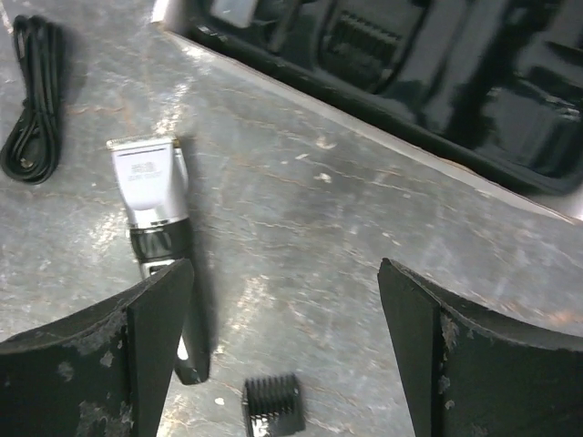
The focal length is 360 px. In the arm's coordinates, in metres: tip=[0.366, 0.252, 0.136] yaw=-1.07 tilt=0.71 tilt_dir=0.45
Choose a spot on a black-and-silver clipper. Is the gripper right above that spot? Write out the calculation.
Black-and-silver clipper: pixel (148, 163)
Spot straight below the gripper: (279, 223)
Error right in the picture ≈ -0.083 m
Error up in the picture ≈ 0.044 m
Picture right, in the arm's axes = (cos(yaw), sin(yaw)) = (cos(-1.07), sin(-1.07)) = (0.480, -0.877)
Picture up, in the arm's axes = (-sin(yaw), cos(yaw)) = (0.877, 0.480)
Move = error right × picture right + error up × picture up = -0.083 × (0.480, -0.877) + 0.044 × (0.877, 0.480) = (-0.001, 0.094) m
New position = tip + move = (0.366, 0.252) + (-0.001, 0.094) = (0.365, 0.346) m
Distance to move = √((-0.001)² + 0.094²) = 0.094 m
Lined up (within 0.02 m)? 0.094 ≥ 0.02, so no
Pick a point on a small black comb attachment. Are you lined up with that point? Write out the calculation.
Small black comb attachment: pixel (271, 400)
Spot straight below the gripper: (279, 223)
Error right in the picture ≈ -0.008 m
Error up in the picture ≈ -0.146 m
Picture right, in the arm's axes = (cos(yaw), sin(yaw)) = (cos(-1.07), sin(-1.07)) = (0.480, -0.877)
Picture up, in the arm's axes = (-sin(yaw), cos(yaw)) = (0.877, 0.480)
Move = error right × picture right + error up × picture up = -0.008 × (0.480, -0.877) + (-0.146) × (0.877, 0.480) = (-0.132, -0.063) m
New position = tip + move = (0.366, 0.252) + (-0.132, -0.063) = (0.234, 0.189) m
Distance to move = √((-0.132)² + (-0.063)²) = 0.146 m
Lined up (within 0.02 m)? 0.146 ≥ 0.02, so no
